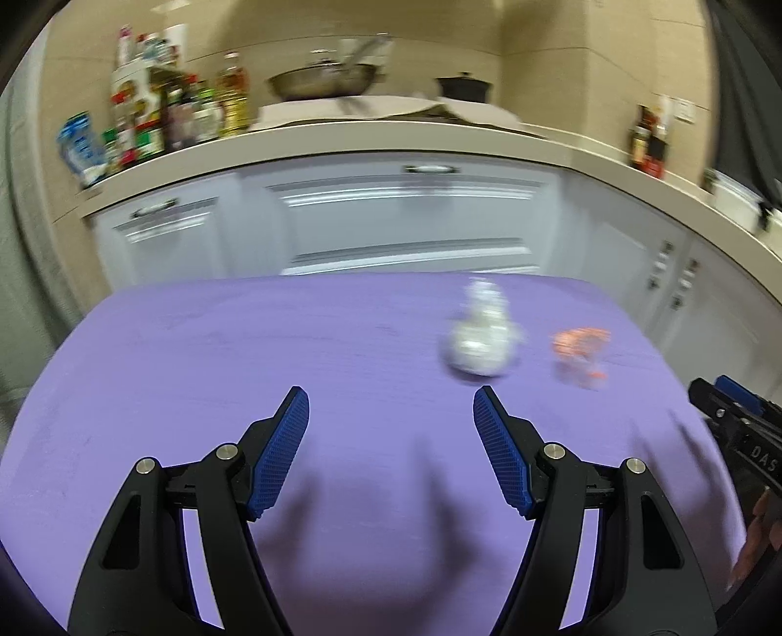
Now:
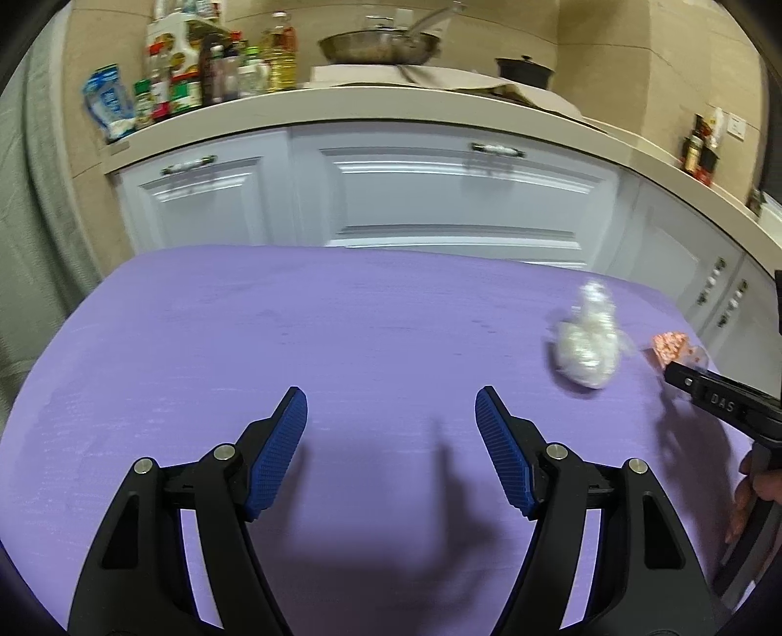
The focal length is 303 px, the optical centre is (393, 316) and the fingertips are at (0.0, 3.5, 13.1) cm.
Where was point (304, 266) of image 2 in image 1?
[264, 293]
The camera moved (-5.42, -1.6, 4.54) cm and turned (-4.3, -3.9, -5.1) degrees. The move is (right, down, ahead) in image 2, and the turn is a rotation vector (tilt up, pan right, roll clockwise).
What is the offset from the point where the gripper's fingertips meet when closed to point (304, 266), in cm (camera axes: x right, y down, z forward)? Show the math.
Same point in image 1: (264, 293)
Lens distortion: too large to triangulate
Depth ≈ 28.4 cm
Right of the camera ≈ -8.7 cm
Down from the camera ≈ -4.9 cm
Offset = (right, down, depth) - fingertips = (-8.7, -4.9, 28.4) - (0.0, 3.5, 13.1) = (-8.7, -8.4, 15.3) cm
If I closed now, would that point be between the fingertips? no
